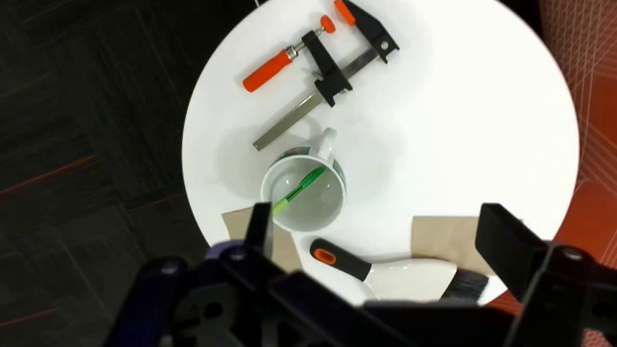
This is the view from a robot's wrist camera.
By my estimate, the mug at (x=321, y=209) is 570 mm from the camera.
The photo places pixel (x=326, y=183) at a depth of 590 mm.
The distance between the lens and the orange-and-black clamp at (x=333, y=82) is 544 mm.
